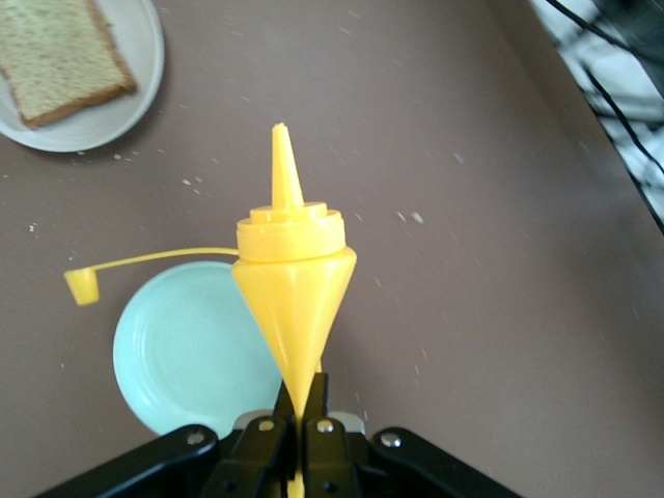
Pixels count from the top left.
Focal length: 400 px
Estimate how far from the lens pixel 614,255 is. About 44.7 cm.
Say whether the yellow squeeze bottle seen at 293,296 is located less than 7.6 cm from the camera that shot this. no
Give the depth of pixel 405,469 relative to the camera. Pixel 405,469 sits about 9.8 cm away.
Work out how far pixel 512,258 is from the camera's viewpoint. I'd estimate 44.2 cm.
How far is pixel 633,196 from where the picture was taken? Depth: 44.2 cm.
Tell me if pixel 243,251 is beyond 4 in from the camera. yes
